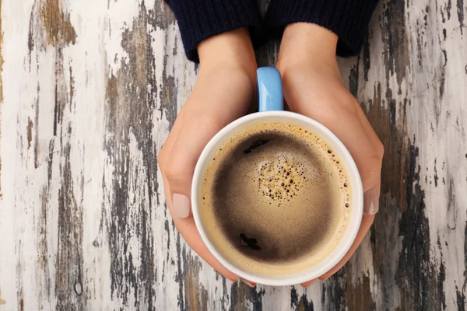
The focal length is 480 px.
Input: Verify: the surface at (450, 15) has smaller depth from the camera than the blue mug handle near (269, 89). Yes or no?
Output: no
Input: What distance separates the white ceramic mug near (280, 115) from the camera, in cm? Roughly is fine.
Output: 30 cm
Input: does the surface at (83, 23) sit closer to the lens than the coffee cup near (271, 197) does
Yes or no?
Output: no
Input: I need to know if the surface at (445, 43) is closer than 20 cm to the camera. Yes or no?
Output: no
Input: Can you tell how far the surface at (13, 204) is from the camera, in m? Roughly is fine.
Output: 0.43 m
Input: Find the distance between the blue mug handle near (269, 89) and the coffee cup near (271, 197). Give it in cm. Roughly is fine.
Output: 7 cm
